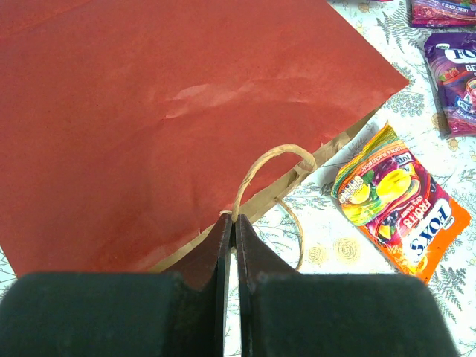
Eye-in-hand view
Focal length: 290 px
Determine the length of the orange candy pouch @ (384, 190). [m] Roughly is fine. 0.17 m
